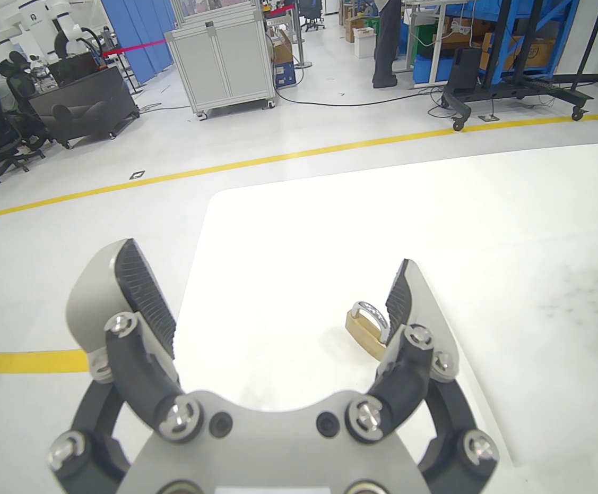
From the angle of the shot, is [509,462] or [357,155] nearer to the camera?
[509,462]

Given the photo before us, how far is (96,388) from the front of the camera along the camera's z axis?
72 mm

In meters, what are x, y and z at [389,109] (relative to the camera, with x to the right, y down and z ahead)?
(0.854, -1.291, 2.426)

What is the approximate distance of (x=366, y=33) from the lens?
3796mm

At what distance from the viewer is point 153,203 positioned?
5.977ft

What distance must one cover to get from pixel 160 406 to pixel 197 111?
3.596 m

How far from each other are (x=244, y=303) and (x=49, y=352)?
4.710 feet

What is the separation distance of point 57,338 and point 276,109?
2843 mm

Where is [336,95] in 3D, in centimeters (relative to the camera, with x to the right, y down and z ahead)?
(42.2, -171.4, 289.6)

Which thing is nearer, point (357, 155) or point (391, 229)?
point (391, 229)

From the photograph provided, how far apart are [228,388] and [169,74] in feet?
24.574

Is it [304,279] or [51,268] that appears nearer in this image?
[304,279]

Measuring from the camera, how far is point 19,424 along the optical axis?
849 mm

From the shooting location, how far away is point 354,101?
2.693m

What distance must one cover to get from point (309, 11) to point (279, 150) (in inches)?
240.43

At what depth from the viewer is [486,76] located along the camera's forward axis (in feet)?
6.206

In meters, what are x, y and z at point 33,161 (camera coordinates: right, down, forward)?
(-3.515, -1.138, 2.944)

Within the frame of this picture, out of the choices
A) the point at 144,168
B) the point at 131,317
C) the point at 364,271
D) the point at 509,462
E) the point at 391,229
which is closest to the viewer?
the point at 131,317

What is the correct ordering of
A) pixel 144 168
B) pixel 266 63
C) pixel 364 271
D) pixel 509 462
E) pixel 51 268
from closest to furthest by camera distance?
pixel 509 462, pixel 364 271, pixel 51 268, pixel 144 168, pixel 266 63

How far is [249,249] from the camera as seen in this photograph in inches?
14.12

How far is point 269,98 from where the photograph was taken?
9.735 feet

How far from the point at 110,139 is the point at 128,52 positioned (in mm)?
3904

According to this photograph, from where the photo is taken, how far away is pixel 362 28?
385.7 centimetres
